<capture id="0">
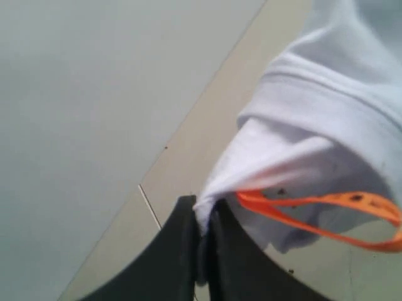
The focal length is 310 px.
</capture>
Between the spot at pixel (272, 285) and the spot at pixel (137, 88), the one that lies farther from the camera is the spot at pixel (137, 88).
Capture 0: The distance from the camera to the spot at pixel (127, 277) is 7 cm.
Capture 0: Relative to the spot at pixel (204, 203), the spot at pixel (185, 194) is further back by 57 cm.
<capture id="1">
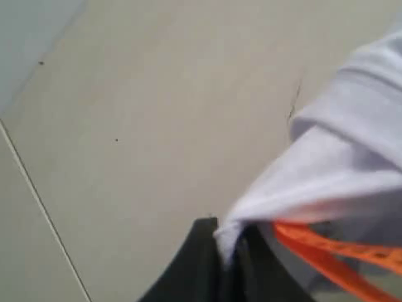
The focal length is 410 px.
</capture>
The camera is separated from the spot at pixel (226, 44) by 48 cm.
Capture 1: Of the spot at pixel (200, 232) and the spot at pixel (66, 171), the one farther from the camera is the spot at pixel (66, 171).
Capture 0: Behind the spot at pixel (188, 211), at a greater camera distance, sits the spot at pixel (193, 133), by 60 cm.
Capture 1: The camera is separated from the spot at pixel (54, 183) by 61 cm.
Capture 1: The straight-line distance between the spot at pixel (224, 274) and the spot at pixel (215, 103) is 39 cm.
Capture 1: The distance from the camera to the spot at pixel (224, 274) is 10 cm.
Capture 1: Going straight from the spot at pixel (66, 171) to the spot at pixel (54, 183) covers 3 cm.
